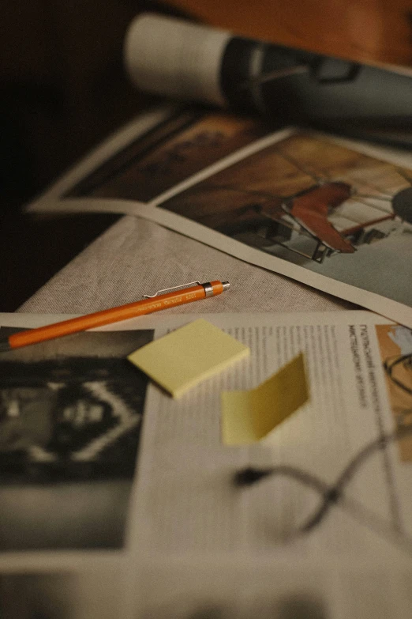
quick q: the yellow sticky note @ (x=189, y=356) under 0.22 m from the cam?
No
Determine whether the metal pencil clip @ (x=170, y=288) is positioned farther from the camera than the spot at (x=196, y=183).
No
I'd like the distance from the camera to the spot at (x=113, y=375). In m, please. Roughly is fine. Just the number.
0.38
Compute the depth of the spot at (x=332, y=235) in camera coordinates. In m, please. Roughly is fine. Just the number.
0.44
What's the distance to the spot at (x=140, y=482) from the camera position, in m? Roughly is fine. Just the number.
0.33
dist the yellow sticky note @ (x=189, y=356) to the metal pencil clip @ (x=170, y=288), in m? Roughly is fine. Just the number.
0.06
